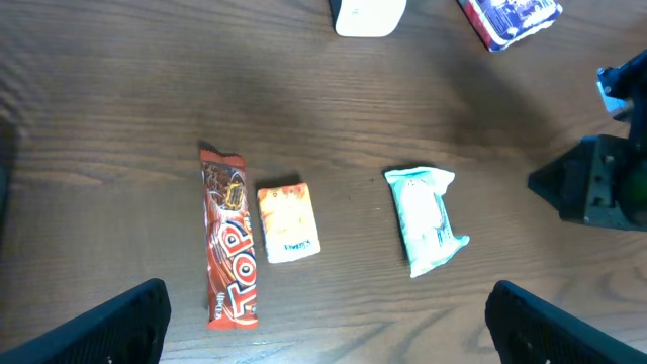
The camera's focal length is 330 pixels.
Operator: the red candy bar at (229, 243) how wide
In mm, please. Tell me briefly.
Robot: About 42 mm.
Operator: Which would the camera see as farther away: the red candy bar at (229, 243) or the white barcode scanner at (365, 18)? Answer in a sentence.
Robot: The white barcode scanner lies farther out.
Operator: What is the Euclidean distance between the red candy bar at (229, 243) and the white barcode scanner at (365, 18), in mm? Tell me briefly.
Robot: About 323 mm apart.
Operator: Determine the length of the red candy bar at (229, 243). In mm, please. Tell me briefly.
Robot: 173 mm end to end.
